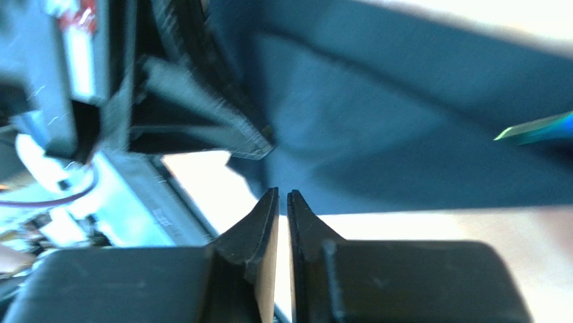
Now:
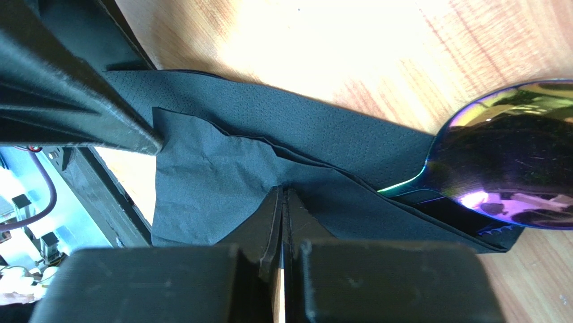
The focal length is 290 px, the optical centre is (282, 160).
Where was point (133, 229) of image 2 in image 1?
[173, 200]
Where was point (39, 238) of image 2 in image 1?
[80, 220]
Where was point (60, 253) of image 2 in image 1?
[102, 233]
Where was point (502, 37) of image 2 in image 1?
out of view
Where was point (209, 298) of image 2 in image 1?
on the gripper
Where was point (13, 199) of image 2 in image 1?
[58, 184]
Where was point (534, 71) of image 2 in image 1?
out of view
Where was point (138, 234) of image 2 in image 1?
[178, 205]
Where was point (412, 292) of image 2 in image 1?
on the gripper
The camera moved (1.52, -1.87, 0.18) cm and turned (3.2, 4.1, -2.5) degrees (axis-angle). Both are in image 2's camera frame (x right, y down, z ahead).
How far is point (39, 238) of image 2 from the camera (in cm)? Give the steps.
Same point in image 1: (80, 220)
Lens distortion: small
With the camera's turn undone = (80, 220) rotated by (-3.2, -4.1, 2.5) degrees = (42, 231)
Parallax in y = 231 − 238 = -7 px, too small to triangulate
Estimated depth ≈ 72.2 cm
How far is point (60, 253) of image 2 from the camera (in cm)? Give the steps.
Same point in image 1: (102, 233)
Lens distortion: small
With the camera's turn undone = (102, 233) rotated by (-3.2, -4.1, 2.5) degrees = (65, 246)
Parallax in y = 246 − 253 = -7 px, too small to triangulate
Estimated depth ≈ 72.9 cm
